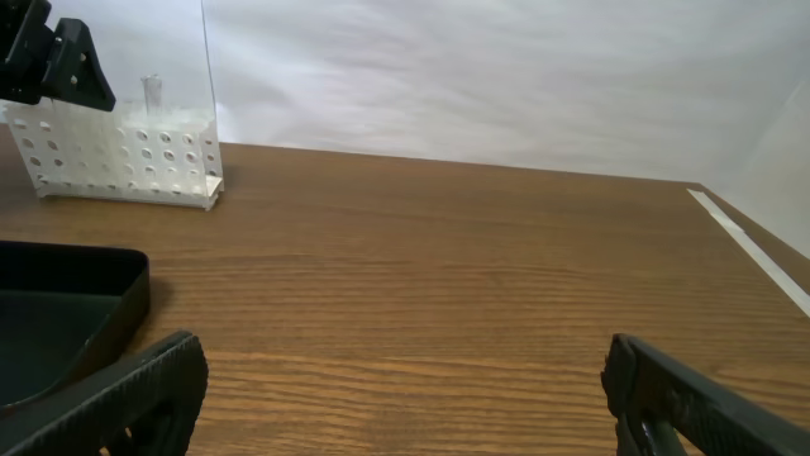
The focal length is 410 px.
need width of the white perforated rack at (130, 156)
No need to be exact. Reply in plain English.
Width-wise, the white perforated rack at (130, 156) comes in at 96 millimetres.
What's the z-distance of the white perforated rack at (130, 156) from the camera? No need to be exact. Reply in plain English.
The camera sees the white perforated rack at (130, 156) at a depth of 414 millimetres.
